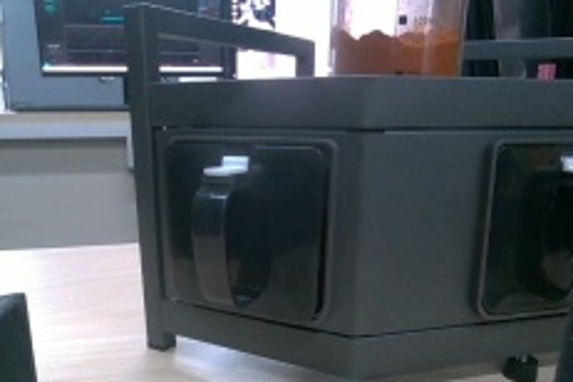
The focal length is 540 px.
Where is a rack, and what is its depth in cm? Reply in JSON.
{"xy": [408, 226], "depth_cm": 22.5}
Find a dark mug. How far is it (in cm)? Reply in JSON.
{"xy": [231, 231], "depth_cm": 22.0}
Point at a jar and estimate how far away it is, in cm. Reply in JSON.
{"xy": [398, 35], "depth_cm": 23.8}
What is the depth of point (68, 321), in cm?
34.8
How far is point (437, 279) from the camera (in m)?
0.237
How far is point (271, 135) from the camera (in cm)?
22.3
